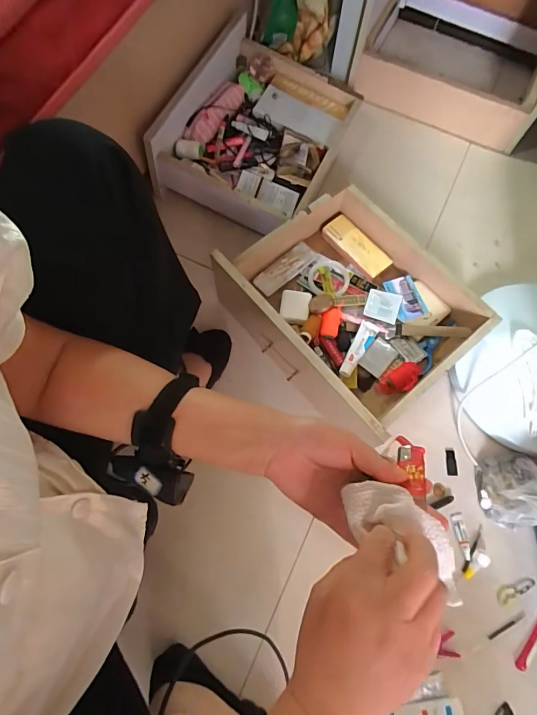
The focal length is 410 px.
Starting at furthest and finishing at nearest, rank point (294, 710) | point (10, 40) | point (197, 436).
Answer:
point (10, 40), point (197, 436), point (294, 710)

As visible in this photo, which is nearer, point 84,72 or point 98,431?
point 98,431

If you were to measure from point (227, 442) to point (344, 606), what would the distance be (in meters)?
0.145

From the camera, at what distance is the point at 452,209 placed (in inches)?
41.01

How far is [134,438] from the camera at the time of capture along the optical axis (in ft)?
1.167

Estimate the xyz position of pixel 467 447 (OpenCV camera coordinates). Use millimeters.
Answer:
(352, 159, 728)

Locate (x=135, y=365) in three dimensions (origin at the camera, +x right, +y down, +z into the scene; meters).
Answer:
(-0.123, 0.008, 0.380)

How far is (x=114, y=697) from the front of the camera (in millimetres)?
422

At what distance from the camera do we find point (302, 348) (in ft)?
1.995

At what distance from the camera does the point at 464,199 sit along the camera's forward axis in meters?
1.028

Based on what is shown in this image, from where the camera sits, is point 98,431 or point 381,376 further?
point 381,376

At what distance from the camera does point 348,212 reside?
2.600 feet

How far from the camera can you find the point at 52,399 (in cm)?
35.0

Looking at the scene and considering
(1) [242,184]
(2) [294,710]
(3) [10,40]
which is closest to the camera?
(2) [294,710]

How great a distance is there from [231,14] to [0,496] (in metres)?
1.078

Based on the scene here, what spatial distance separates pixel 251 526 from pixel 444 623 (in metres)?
0.339

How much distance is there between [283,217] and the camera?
776 millimetres

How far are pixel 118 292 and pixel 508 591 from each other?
74.2 cm

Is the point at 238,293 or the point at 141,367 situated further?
the point at 238,293

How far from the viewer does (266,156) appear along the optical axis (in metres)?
0.846

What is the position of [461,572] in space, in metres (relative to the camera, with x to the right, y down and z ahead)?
(0.311, 0.346, 0.662)

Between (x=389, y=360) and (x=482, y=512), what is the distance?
0.297 m

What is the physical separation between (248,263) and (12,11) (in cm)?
42.2
